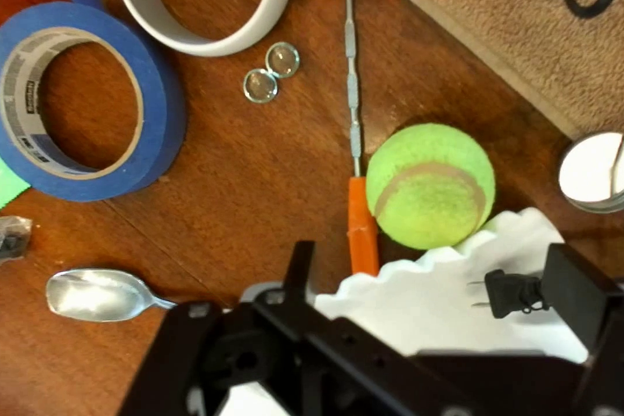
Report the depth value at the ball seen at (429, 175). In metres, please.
In camera coordinates, the ball seen at (429, 175) has a depth of 0.188 metres.

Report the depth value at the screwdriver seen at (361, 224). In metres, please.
In camera coordinates, the screwdriver seen at (361, 224) has a depth of 0.244 metres.

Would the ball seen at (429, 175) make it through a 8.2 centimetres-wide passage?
yes

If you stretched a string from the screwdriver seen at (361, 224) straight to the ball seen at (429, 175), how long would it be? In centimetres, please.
The direct distance between the screwdriver seen at (361, 224) and the ball seen at (429, 175) works out to 6.7 centimetres.

